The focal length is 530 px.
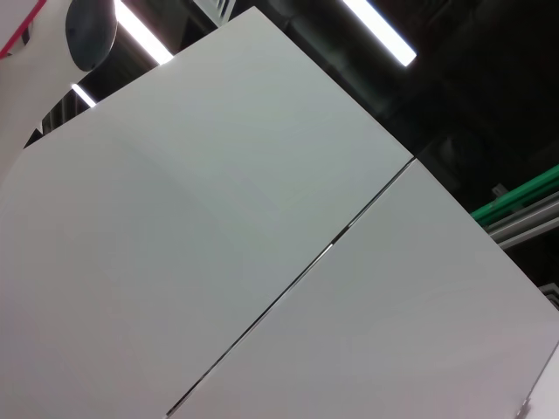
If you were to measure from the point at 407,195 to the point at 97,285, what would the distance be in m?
0.512

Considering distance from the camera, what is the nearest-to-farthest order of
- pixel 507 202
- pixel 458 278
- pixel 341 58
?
pixel 458 278 < pixel 507 202 < pixel 341 58

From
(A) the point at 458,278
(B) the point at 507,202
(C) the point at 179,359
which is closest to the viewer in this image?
(C) the point at 179,359

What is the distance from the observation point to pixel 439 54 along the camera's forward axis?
289.6cm

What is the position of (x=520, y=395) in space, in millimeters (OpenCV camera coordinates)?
(374, 294, 851)

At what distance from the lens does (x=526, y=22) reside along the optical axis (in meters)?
2.605

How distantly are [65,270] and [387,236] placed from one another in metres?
0.480

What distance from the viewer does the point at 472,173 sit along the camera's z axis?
3.108m

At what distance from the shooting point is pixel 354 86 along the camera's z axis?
3.191m

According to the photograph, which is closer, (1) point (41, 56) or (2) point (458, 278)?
(1) point (41, 56)

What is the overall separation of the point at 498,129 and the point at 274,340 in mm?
2578

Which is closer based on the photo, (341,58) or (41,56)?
(41,56)

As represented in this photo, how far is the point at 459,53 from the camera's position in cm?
284.5

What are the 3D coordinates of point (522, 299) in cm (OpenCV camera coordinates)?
(40.5, 15.0, 91.2)

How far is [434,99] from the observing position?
119.32 inches

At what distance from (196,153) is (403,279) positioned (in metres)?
0.378

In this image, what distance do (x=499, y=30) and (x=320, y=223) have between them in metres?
2.329

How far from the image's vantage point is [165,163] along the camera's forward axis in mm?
764

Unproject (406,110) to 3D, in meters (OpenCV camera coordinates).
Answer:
(0.715, -0.602, 3.141)

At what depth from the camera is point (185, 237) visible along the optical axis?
73.7cm

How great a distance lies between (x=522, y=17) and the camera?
2603 millimetres

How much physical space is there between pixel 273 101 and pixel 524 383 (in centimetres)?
61.1

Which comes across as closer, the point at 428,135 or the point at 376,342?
the point at 376,342
